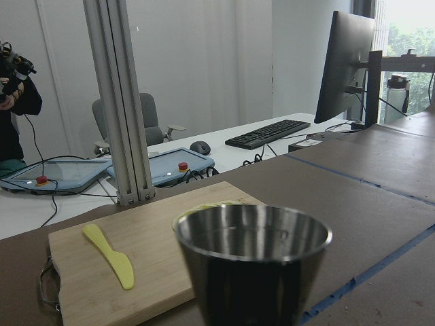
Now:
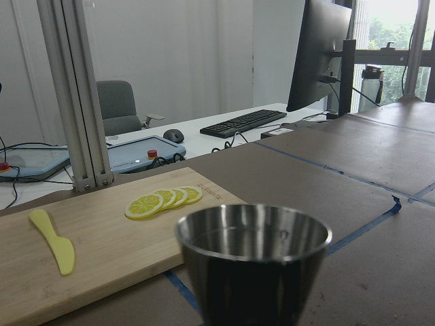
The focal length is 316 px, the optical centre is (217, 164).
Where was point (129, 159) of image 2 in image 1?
[160, 172]
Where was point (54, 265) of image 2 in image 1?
[115, 279]
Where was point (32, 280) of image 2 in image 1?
[97, 294]
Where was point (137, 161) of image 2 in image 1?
[169, 174]
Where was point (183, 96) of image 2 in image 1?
[203, 106]
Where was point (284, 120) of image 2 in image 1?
[308, 130]
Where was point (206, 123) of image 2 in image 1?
[231, 135]
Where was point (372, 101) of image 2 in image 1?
[398, 111]
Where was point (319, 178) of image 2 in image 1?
[356, 191]
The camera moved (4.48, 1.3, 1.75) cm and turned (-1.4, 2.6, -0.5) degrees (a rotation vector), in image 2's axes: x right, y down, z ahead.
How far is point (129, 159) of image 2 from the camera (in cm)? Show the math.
Same point in image 1: (160, 172)
Lens distortion: small
Without the rotation = (160, 172) rotated by (1.4, -2.6, 0.5) degrees = (145, 164)
Shift in x = 145 - 129 = 16 px
Pixels from centre = 145 - 217 = -72 px
Depth = (focal length × move right - pixels from centre × move ahead) / shift = (316 × 4.48 - (-72) × 1.75) / 16 = (1415.68 - (-126)) / 16 = 1541.68 / 16 = 96.4 cm
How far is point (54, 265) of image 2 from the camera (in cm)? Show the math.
Same point in image 1: (115, 279)
Lens distortion: small
Without the rotation = (115, 279) rotated by (1.4, -2.6, 0.5) degrees = (99, 271)
Shift in x = 99 - 54 = 45 px
Pixels from centre = 99 - 217 = -118 px
Depth = (focal length × move right - pixels from centre × move ahead) / shift = (316 × 4.48 - (-118) × 1.75) / 45 = (1415.68 - (-206.5)) / 45 = 1622.18 / 45 = 36.0 cm
